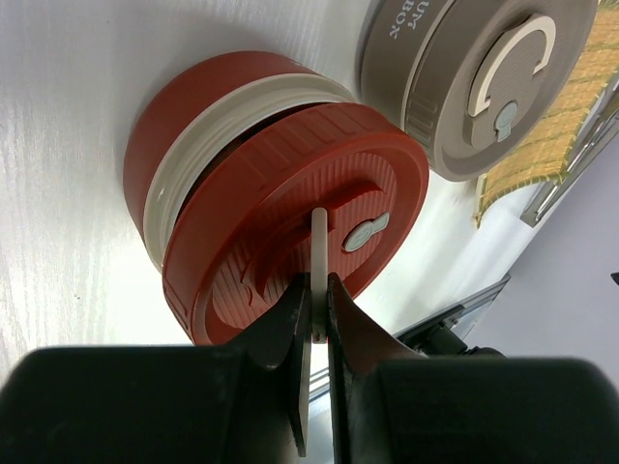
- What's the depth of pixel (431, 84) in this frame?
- Roughly 6.7 inches from the viewpoint.
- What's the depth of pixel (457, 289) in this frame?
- Roughly 25.5 inches from the viewpoint.
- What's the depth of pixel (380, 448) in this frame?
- Roughly 1.1 inches from the viewpoint.
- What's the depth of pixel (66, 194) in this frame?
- Roughly 6.1 inches from the viewpoint.
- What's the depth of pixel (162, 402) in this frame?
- Roughly 1.2 inches from the viewpoint.
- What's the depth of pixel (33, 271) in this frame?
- Roughly 6.5 inches from the viewpoint.
